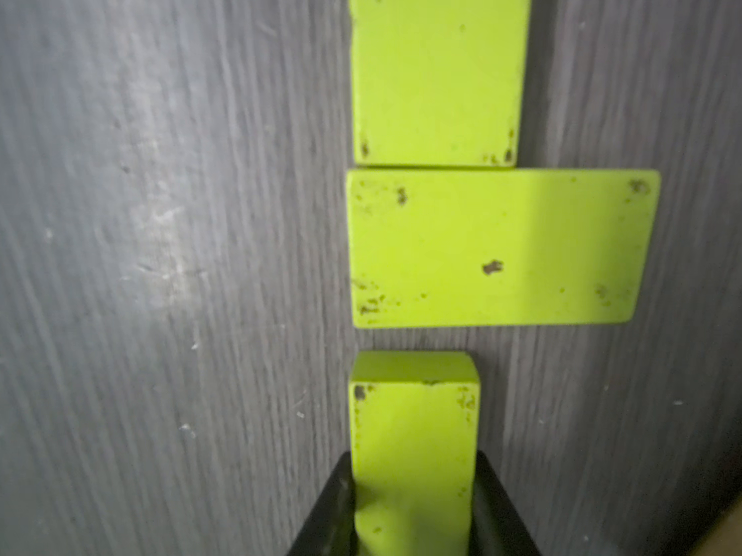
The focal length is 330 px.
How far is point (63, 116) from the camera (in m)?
0.068
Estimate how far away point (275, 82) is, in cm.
6.8
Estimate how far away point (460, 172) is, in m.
0.062
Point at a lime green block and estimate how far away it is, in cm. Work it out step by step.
Pixel: (416, 429)
Opposite edges: (351, 461), (475, 461)
Apparent span = 475 - 351 = 124 px
Actual span ≈ 2.9 cm
Distance from the camera = focal length · actual span / apparent span = 330 · 2.9 / 124 = 7.7 cm
